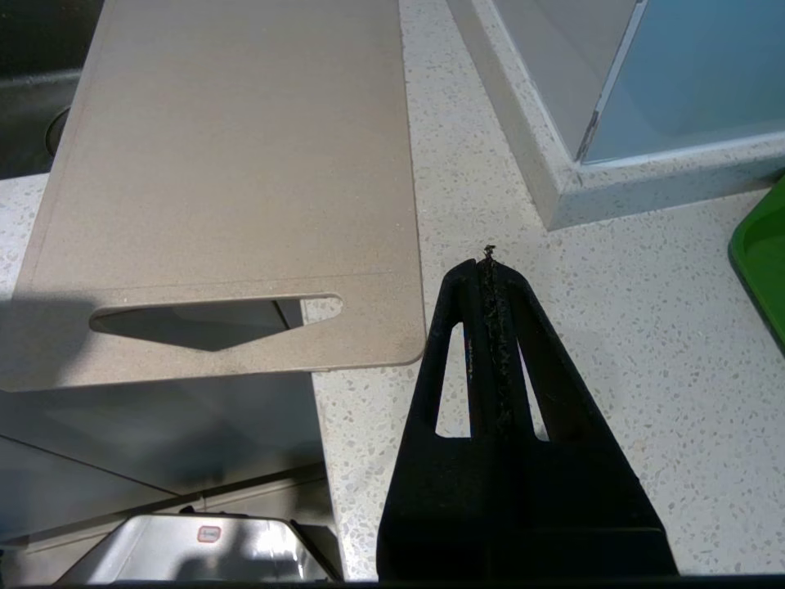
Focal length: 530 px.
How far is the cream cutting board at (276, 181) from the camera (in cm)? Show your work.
Real size ≈ 25.6 cm
Edges: (42, 197), (412, 172)
Size in pixels = √((412 − 42)² + (197 − 172)²) = 371 px
Depth = focal length × real size / size in pixels = 530 × 25.6 / 371 = 36.6 cm
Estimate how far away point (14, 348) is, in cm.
31.0
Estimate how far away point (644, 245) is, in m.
0.364
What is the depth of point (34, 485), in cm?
72.4
